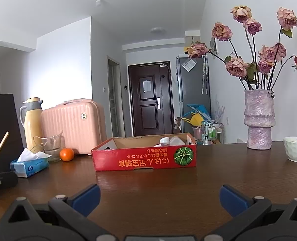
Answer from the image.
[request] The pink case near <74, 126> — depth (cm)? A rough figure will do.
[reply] Approximately 77 cm.
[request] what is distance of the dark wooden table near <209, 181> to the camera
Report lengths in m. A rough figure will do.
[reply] Approximately 0.41 m.
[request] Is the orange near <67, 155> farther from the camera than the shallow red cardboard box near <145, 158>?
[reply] Yes.
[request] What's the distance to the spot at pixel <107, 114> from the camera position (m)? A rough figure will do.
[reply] Approximately 3.75 m.
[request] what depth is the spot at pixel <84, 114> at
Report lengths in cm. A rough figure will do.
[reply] Approximately 76 cm.
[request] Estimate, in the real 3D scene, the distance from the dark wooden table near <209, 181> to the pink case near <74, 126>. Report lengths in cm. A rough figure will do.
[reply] Approximately 61 cm.
